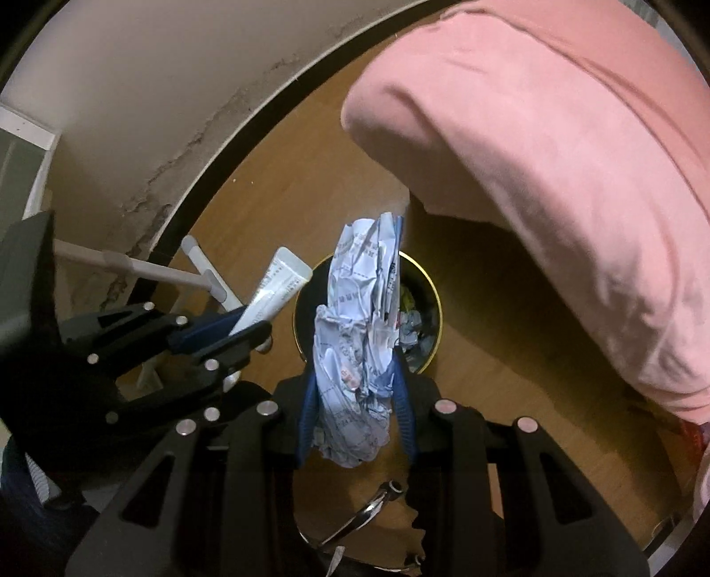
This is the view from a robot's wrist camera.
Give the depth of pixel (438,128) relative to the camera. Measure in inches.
8.8 in
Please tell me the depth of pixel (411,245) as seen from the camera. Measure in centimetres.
65.7 cm
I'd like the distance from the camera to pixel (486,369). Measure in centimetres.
57.9 cm
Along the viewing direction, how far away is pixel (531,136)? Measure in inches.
7.8 in
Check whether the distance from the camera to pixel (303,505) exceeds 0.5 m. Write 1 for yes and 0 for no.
1
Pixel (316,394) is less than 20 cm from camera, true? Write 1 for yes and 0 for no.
1
